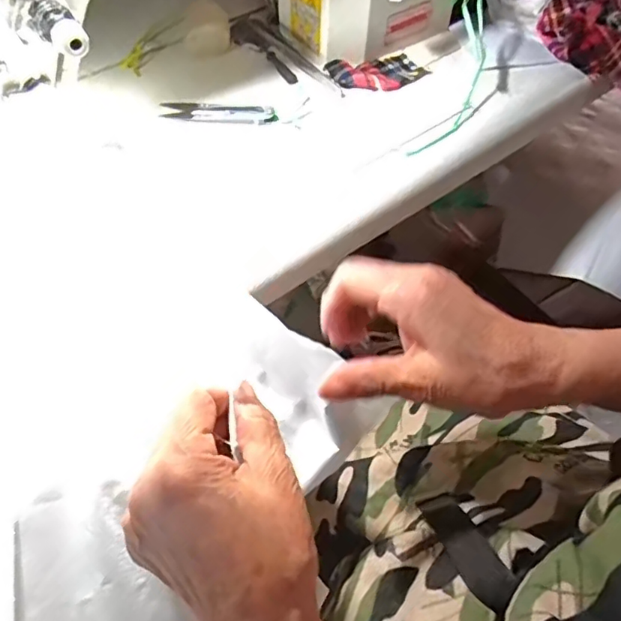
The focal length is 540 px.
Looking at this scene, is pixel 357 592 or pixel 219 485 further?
pixel 357 592

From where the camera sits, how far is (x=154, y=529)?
0.221 meters

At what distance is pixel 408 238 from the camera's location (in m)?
1.288

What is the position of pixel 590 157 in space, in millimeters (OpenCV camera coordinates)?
(342, -186, 658)

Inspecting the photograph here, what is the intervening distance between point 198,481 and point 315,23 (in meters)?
0.414

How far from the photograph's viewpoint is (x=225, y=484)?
22.0cm

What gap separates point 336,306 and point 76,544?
7.11 inches

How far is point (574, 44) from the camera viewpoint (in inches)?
18.95

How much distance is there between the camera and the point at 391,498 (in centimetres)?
41.7

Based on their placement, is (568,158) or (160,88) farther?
(568,158)

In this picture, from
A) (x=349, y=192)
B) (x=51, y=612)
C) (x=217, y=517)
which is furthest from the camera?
(x=349, y=192)

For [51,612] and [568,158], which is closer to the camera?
[51,612]

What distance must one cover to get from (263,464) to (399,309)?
104mm

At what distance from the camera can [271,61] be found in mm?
492

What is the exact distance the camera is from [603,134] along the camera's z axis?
671 mm

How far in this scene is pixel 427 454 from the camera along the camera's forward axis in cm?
41.8

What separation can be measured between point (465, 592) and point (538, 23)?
48.7 centimetres

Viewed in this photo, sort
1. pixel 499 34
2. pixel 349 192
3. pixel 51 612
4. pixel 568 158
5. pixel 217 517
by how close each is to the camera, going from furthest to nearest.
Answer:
1. pixel 568 158
2. pixel 499 34
3. pixel 349 192
4. pixel 51 612
5. pixel 217 517

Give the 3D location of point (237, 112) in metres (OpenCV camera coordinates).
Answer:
(-0.061, -0.167, 0.453)

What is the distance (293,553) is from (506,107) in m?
0.401

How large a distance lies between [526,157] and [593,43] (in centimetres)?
20.3

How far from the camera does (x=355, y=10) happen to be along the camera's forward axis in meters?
0.459

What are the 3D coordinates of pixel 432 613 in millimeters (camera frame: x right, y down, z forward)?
(65, 162, 290)
